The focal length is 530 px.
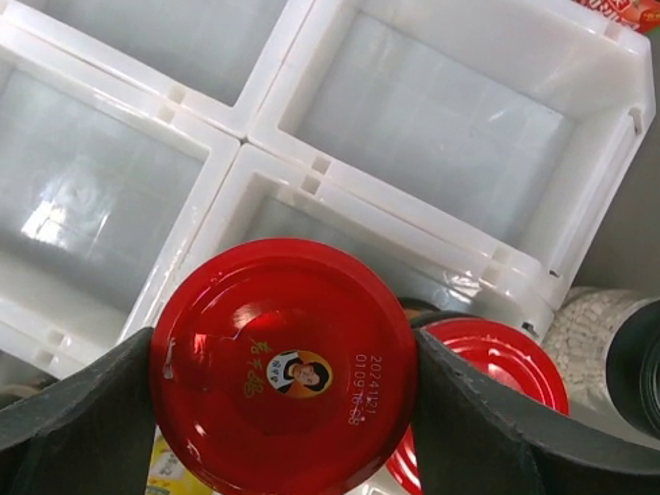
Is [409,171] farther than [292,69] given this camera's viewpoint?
Yes

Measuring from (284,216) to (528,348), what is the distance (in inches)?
6.60

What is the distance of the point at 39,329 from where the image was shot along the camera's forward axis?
0.741 ft

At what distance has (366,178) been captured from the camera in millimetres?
236

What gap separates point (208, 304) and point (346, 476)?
0.052 meters

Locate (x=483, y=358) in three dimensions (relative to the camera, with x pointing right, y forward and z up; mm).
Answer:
(51, 176, -37)

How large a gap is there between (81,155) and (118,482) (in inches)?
9.90

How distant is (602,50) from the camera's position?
0.250 m

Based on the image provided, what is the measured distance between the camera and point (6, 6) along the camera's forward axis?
0.229 metres

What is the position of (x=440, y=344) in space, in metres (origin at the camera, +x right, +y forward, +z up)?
(0.027, 0.131, -0.024)

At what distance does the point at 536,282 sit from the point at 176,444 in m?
0.182

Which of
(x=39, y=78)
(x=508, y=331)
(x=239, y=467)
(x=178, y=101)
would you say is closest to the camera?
(x=239, y=467)

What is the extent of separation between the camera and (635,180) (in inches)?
12.77

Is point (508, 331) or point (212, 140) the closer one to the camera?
point (508, 331)

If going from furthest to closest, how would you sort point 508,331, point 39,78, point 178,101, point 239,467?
point 39,78
point 178,101
point 508,331
point 239,467

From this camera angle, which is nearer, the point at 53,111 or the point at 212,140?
the point at 212,140

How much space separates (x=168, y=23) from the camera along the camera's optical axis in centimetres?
30.9

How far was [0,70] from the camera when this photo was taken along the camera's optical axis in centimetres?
29.2

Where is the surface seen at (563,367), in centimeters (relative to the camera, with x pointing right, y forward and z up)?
(11.9, 27.3, -6.2)

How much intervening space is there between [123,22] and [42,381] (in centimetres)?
20.8

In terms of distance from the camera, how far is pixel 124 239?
304 mm

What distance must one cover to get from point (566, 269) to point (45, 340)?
255 mm

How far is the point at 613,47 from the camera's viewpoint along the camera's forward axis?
9.70 inches
